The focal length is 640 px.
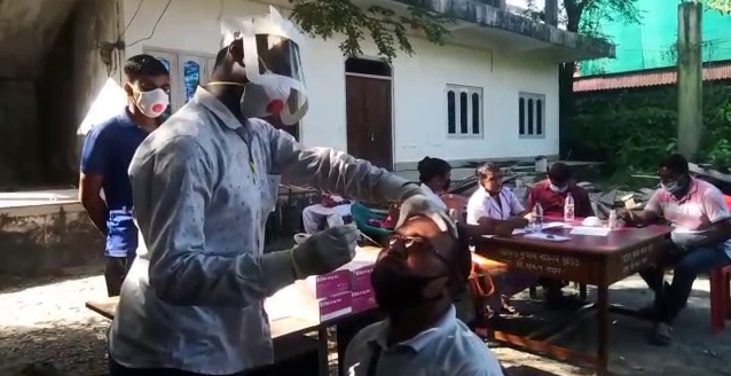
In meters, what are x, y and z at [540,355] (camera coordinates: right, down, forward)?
(1.16, 1.11, 4.26)

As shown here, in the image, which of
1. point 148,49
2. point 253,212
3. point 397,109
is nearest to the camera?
point 253,212

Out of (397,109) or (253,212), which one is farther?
(397,109)

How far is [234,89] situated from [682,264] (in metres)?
4.08

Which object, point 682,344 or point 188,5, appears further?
point 188,5

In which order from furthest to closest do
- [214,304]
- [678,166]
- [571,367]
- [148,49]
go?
[148,49] > [678,166] > [571,367] > [214,304]

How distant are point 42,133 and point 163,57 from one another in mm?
3079

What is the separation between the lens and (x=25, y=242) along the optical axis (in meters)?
6.09

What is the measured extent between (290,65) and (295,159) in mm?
311

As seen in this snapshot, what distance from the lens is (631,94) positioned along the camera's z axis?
15000 millimetres

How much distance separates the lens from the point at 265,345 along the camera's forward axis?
1663 millimetres

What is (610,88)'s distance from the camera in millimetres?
15352

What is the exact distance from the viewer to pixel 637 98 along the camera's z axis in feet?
48.9

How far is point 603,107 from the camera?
14.9 metres

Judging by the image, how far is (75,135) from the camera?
321 inches

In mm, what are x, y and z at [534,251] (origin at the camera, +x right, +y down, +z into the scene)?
(1047, 394, 3979)

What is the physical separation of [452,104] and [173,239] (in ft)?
32.9

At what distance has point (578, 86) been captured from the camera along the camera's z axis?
53.9ft

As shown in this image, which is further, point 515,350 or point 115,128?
point 515,350

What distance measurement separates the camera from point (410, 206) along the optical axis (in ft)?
5.46

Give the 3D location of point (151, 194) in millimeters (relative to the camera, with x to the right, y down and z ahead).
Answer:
(-458, 14, 1377)

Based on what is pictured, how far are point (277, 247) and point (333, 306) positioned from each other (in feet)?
15.4

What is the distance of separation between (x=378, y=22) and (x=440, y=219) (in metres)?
2.41
